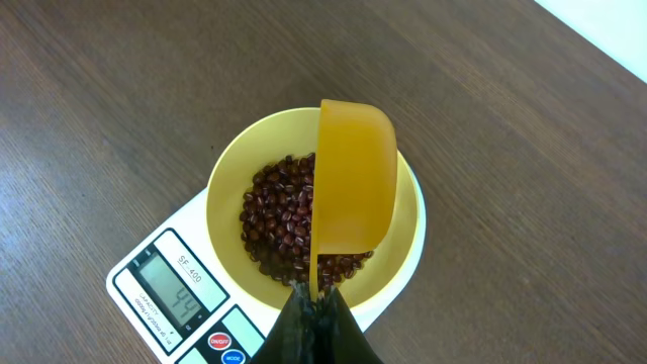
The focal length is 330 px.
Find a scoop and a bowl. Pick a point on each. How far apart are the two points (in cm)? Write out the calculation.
Scoop: pixel (356, 166), depth ≈ 11.3 cm
Bowl: pixel (281, 135), depth ≈ 21.4 cm
Gap across the image ≈ 4.5 cm
Depth gap = 21.4 - 11.3 = 10.1 cm
Distance = √(gap across the image² + depth gap²) = √(4.5² + 10.1²) = 11.1 cm
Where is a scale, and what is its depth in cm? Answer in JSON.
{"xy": [198, 320], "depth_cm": 22.2}
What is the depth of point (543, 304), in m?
0.26
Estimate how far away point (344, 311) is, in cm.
7.5
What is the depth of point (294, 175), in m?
0.23
